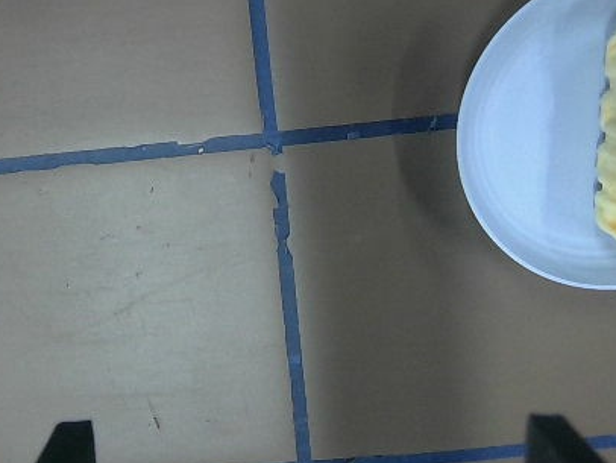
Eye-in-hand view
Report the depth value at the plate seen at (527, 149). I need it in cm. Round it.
It's 48 cm away.
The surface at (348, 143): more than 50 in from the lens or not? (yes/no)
no
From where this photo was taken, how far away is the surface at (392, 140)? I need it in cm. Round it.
Roughly 48 cm.
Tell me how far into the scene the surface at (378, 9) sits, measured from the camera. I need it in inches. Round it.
18 in.
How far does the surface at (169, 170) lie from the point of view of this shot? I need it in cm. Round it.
That's 47 cm.
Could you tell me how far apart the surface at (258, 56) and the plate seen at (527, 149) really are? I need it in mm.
Estimated: 188 mm.
